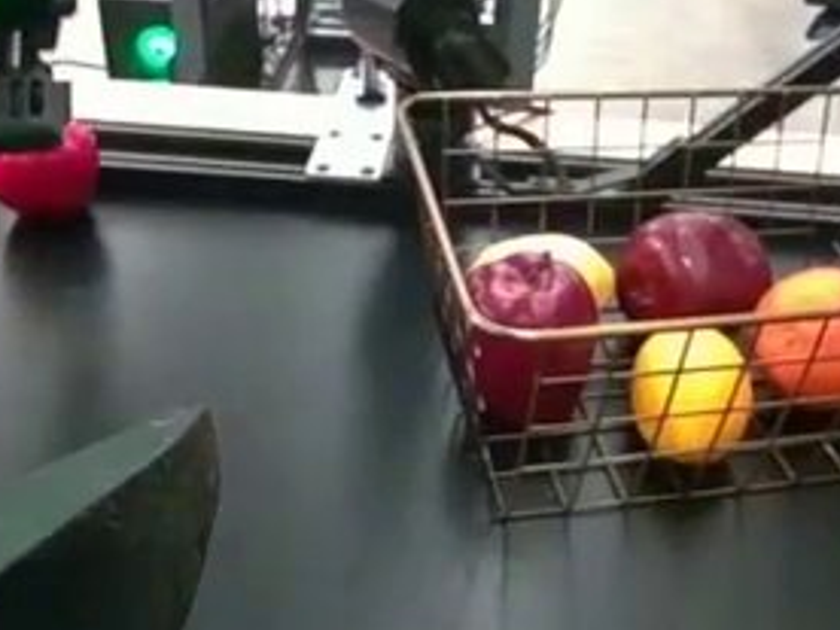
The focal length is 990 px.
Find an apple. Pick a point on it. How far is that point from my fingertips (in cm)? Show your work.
Where the fingertips would meet: at (588, 462), depth ≈ 11.0 cm
Apple: at (695, 269), depth ≈ 50.1 cm
Forward = object depth − fingertip depth = 50.1 − 11.0 = 39.1 cm
Right of the fingertips ≈ 9.1 cm
Down from the fingertips ≈ -2.9 cm
Total distance = √(forward² + right² + down²) = √(39.1² + 9.1² + (-2.9)²) = 40.2 cm
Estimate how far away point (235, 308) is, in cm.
55.4
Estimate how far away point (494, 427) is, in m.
0.481
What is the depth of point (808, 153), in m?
0.726
